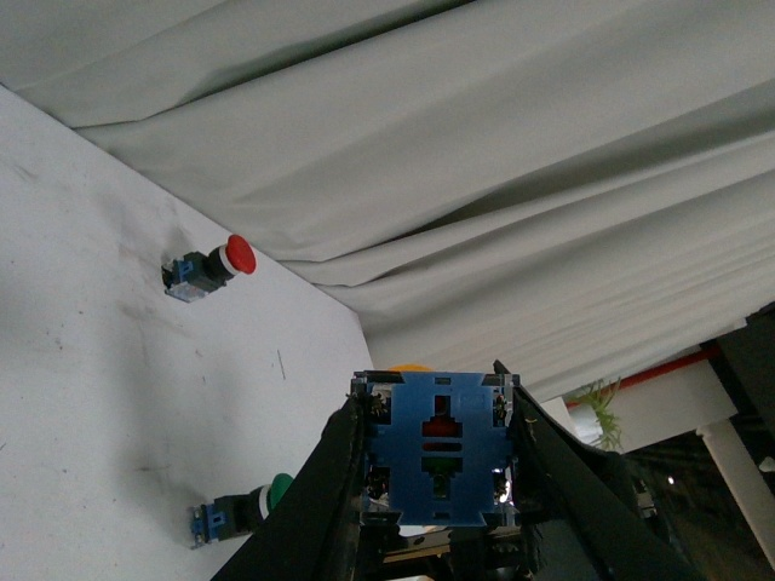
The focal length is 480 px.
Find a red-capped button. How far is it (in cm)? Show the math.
Location: (240, 254)
Opposite edges: (229, 237), (252, 273)
Size in pixels = √((252 - 229)² + (273 - 237)²) = 43 px
True size ≈ 3.7 cm
Distance = focal length × true size / size in pixels = 480 × 3.7 / 43 = 41.3 cm
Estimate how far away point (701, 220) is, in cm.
87.5
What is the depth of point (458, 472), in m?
0.093
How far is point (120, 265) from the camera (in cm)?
38.2
